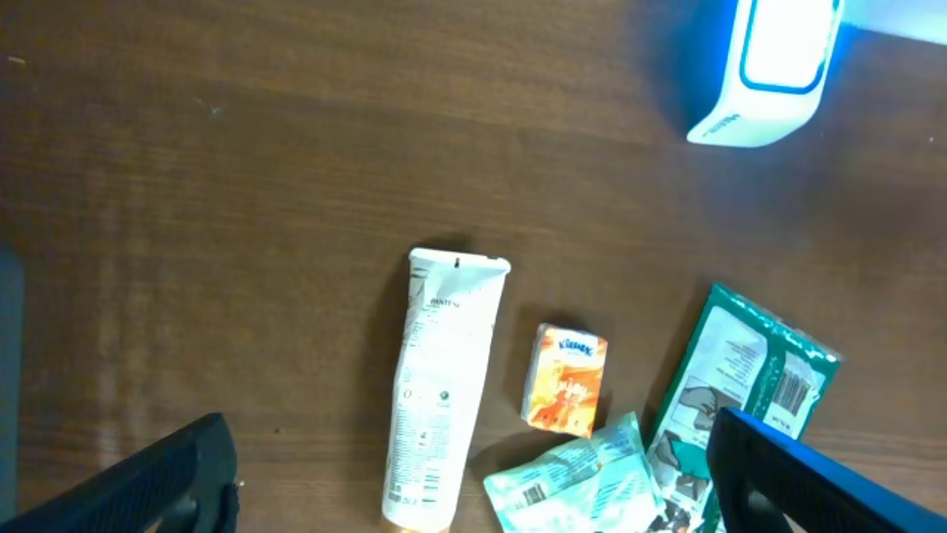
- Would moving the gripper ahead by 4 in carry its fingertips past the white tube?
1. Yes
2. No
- 2.
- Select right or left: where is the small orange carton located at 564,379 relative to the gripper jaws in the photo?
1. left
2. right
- 2.
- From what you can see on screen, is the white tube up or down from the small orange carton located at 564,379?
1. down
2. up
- 2.
